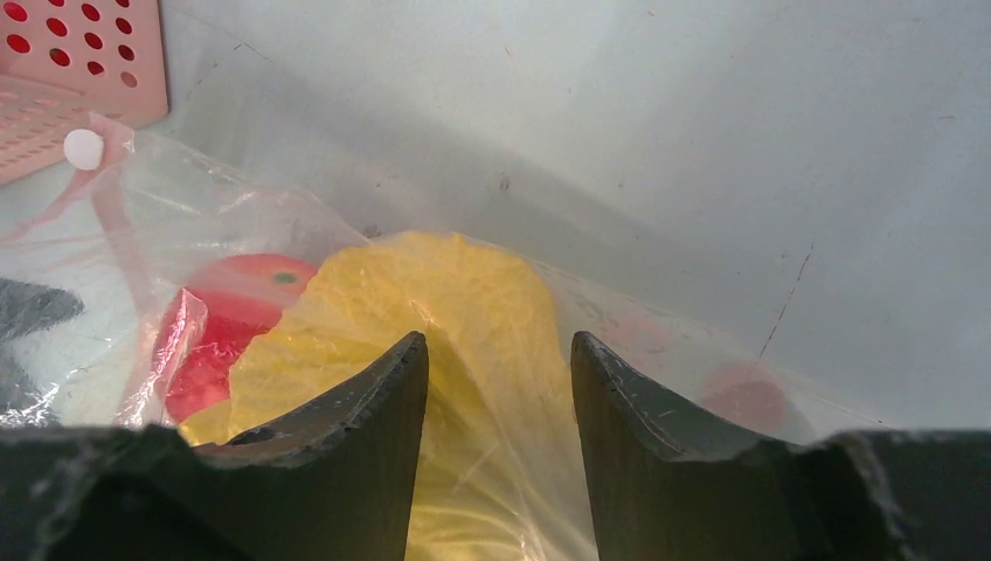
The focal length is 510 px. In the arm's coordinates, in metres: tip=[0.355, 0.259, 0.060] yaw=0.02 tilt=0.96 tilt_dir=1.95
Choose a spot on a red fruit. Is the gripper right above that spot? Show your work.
Red fruit: at (249, 285)
Spot straight below the gripper: (502, 340)
Gap right in the picture: about -0.103 m
Gap up in the picture: about 0.017 m
Picture right, in the arm's axes = (cos(yaw), sin(yaw)) = (cos(0.02), sin(0.02)) = (1.000, 0.020)
Picture up, in the arm's axes = (-sin(yaw), cos(yaw)) = (-0.020, 1.000)
Move = gap right * picture right + gap up * picture up = -0.103 * (1.000, 0.020) + 0.017 * (-0.020, 1.000) = (-0.103, 0.015) m
Goal = tip + move = (0.355, 0.259) + (-0.103, 0.015) = (0.252, 0.274) m
Distance to move = sqrt((-0.103)^2 + 0.015^2) = 0.104 m
Lined up (within 0.02 m)? 0.104 >= 0.02, so no
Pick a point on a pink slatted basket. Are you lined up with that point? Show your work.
Pink slatted basket: at (81, 49)
Spot straight below the gripper: (502, 340)
Gap right in the picture: about -0.229 m
Gap up in the picture: about 0.136 m
Picture right, in the arm's axes = (cos(yaw), sin(yaw)) = (cos(0.02), sin(0.02)) = (1.000, 0.020)
Picture up, in the arm's axes = (-sin(yaw), cos(yaw)) = (-0.020, 1.000)
Move = gap right * picture right + gap up * picture up = -0.229 * (1.000, 0.020) + 0.136 * (-0.020, 1.000) = (-0.232, 0.131) m
Goal = tip + move = (0.355, 0.259) + (-0.232, 0.131) = (0.123, 0.390) m
Distance to move = sqrt((-0.232)^2 + 0.131^2) = 0.266 m
Lined up (within 0.02 m)? 0.266 >= 0.02, so no
